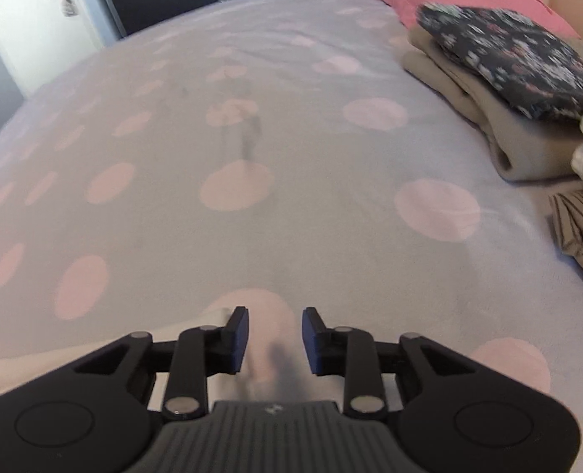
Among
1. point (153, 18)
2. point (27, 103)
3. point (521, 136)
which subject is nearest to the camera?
point (521, 136)

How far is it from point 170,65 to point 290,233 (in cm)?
55.8

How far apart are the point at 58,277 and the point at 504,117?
46.5 centimetres

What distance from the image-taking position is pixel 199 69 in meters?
0.512

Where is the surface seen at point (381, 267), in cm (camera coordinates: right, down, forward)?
(6.2, 2.1, 21.3)

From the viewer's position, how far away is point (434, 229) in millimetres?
223

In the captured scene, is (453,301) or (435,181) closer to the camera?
(453,301)

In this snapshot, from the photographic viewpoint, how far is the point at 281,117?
0.349 metres

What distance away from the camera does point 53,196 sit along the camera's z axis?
35.6cm

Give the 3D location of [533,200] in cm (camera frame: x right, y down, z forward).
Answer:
(21.5, -3.2, 21.8)

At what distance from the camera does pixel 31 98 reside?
947mm

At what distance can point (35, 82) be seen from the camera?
170.9 cm

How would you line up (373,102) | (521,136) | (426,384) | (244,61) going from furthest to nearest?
(244,61) > (373,102) > (521,136) > (426,384)

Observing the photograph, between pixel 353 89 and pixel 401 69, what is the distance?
0.100 metres

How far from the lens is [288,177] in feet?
0.931

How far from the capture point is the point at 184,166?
0.323 m

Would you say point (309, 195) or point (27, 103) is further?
point (27, 103)

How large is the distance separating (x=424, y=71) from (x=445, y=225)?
250mm

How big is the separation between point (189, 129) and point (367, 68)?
0.266 m

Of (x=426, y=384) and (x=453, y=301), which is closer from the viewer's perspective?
(x=426, y=384)

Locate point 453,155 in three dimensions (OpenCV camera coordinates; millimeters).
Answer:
(156, -77, 266)

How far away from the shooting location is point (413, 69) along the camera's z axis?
0.368 metres

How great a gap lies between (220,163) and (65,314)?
0.218 meters
